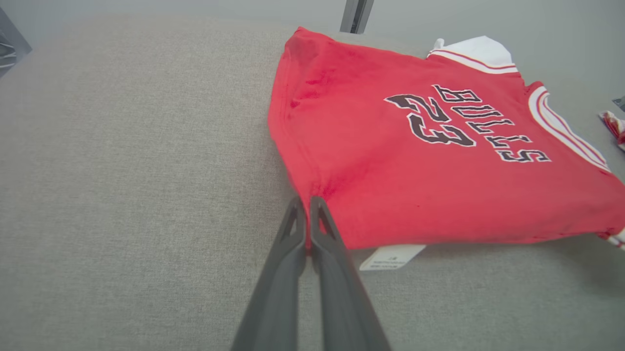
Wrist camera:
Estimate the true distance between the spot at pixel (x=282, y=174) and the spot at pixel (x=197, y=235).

8.5 centimetres

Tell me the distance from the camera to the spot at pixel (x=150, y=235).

18.1 centimetres

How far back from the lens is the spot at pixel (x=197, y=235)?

18.6 centimetres

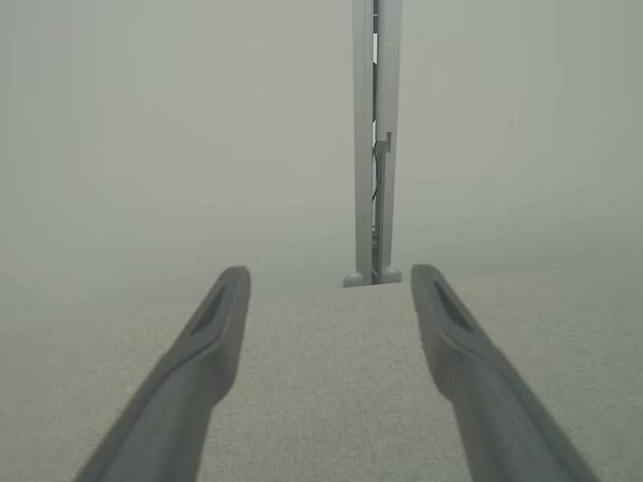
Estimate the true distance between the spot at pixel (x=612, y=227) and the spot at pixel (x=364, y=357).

69.1 centimetres

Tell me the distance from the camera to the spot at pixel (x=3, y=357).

41.6 centimetres

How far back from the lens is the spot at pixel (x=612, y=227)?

77.6 centimetres

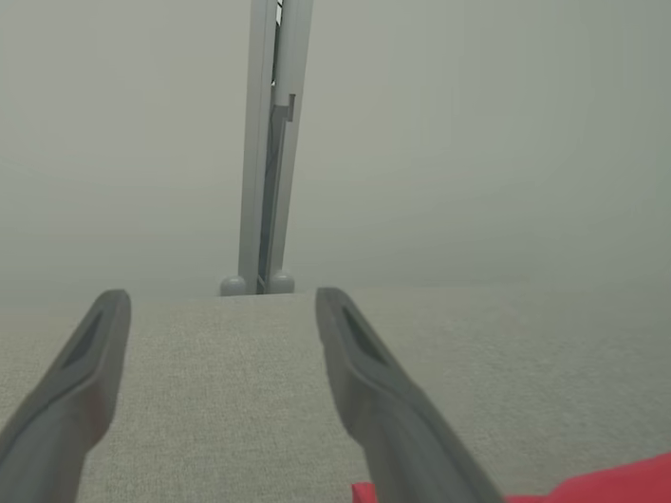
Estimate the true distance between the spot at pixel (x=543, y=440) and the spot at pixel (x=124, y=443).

22.7 centimetres

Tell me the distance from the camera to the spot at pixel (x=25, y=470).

5.4 centimetres

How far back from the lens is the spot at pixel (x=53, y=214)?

55.8 centimetres

